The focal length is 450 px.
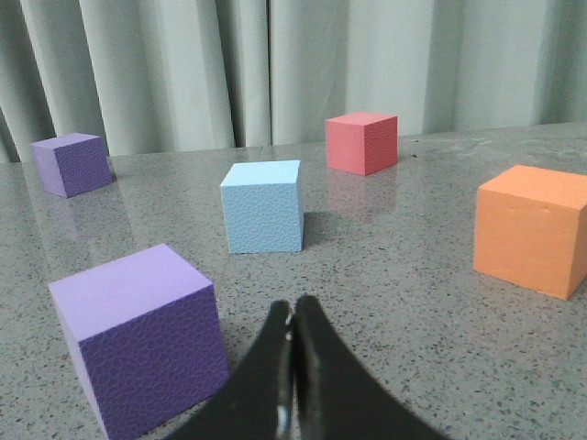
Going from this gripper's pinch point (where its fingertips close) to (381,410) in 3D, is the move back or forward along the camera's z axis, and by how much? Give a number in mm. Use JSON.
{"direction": "back", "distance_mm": 49}

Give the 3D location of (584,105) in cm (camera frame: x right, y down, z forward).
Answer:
(44.3, -15.6, 68.7)

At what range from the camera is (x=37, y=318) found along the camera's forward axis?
0.307 m

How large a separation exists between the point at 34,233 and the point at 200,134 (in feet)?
1.026

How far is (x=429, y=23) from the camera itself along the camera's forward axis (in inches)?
24.76

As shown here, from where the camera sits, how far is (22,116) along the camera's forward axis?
2.306 feet

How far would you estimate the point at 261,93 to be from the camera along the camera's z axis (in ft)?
2.197

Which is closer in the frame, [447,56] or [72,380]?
[72,380]

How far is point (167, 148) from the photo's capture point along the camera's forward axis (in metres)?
0.740

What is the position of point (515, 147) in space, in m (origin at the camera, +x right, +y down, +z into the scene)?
(0.291, -0.081, 0.590)

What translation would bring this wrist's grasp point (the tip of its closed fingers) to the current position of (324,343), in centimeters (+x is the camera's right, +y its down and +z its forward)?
(0.4, -0.5, -2.7)

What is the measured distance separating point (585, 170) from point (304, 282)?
36.5 centimetres

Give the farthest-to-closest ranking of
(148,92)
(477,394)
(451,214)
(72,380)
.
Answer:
(148,92)
(451,214)
(72,380)
(477,394)

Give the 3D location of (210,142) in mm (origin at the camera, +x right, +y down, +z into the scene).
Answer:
(-125, -104, 701)

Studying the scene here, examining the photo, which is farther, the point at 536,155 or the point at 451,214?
the point at 536,155

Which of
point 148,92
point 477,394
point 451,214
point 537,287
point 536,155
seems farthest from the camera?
point 148,92

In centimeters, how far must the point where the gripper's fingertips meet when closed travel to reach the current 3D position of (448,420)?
12.9

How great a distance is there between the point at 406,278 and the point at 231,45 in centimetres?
48.7

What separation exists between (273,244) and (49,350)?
170mm

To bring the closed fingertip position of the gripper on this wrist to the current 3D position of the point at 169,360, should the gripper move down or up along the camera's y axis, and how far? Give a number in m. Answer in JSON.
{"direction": "down", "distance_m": 0.038}

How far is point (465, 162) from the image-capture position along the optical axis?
54.6 centimetres

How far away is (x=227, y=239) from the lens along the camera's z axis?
40.0cm

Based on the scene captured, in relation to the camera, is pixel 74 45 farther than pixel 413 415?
Yes

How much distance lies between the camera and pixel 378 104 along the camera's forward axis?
0.699 m

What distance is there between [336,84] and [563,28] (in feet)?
1.079

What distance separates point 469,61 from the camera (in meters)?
0.682

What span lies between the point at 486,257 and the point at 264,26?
473 millimetres
